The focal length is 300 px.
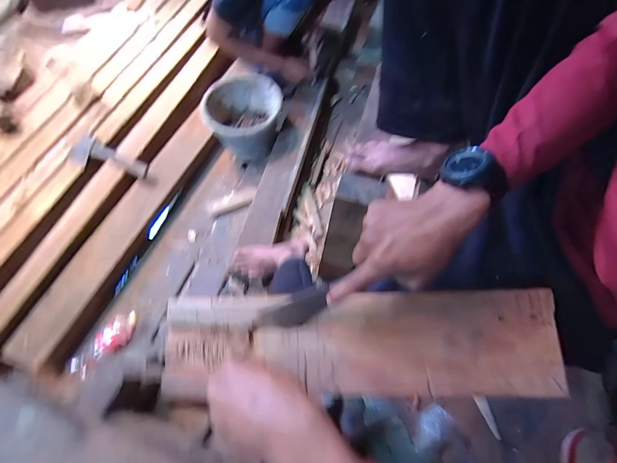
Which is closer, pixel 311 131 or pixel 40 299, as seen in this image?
pixel 40 299

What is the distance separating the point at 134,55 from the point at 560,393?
1682 millimetres

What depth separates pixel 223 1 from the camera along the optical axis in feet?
3.220

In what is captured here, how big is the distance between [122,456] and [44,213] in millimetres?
991

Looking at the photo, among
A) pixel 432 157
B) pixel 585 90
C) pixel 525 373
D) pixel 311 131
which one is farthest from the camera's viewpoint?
pixel 311 131

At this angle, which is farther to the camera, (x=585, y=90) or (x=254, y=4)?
(x=254, y=4)

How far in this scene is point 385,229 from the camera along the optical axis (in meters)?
0.299

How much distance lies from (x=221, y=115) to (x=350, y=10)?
0.980 m

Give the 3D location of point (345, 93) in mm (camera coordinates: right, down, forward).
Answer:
(169, -633, 1396)

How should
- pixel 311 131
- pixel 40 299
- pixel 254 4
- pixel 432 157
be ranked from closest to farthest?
pixel 432 157 < pixel 40 299 < pixel 254 4 < pixel 311 131

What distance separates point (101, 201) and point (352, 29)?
1334 mm

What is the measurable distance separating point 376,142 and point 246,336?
484 millimetres

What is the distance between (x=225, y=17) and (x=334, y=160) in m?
0.627

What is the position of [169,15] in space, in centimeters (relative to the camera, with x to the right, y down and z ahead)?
(-62.4, -97.0, 136.2)

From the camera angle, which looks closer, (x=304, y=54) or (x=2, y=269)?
(x=2, y=269)

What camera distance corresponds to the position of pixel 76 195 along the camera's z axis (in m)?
0.984

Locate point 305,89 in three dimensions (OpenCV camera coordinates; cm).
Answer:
(-1.3, -60.1, 128.2)

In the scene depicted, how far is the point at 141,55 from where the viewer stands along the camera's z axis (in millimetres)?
1324

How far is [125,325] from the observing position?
0.875m

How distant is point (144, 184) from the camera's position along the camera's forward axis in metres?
1.046

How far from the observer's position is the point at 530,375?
339mm

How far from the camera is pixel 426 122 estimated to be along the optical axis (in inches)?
20.32

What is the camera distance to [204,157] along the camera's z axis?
1149 millimetres
